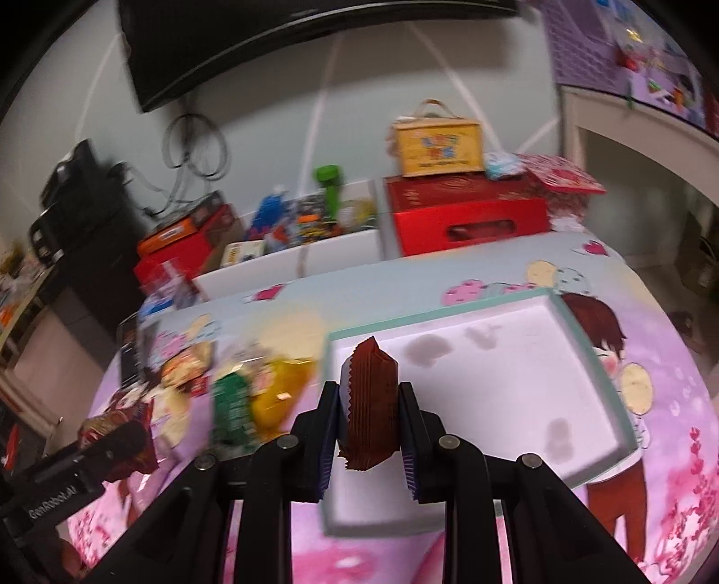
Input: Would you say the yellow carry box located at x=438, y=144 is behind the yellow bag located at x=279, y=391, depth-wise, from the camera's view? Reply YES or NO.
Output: YES
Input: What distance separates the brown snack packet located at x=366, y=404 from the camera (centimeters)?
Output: 9.7 centimeters
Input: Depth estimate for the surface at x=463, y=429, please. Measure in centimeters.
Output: 23.6 centimeters
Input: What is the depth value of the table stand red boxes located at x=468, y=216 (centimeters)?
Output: 47.8 centimeters
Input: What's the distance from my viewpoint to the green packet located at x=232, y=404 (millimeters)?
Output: 244 millimeters
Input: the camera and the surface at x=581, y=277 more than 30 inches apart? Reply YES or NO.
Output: NO
